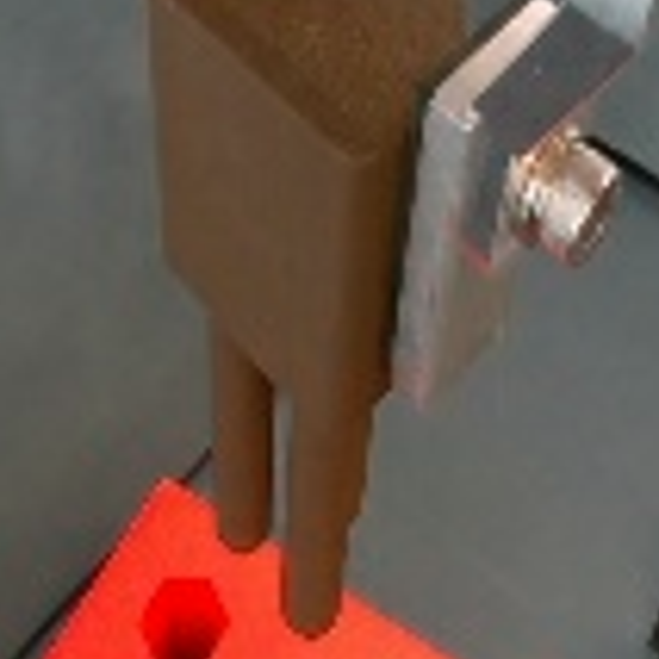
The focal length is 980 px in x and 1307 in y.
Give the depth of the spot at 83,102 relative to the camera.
The depth is 47.0 centimetres.
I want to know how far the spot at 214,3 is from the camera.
Its depth is about 12.7 centimetres.
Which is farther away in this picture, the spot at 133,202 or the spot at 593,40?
Probably the spot at 133,202.
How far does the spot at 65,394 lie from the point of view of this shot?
The camera is 45.3 centimetres from the spot at 65,394.
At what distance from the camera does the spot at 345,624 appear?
It's roughly 39.7 centimetres from the lens.
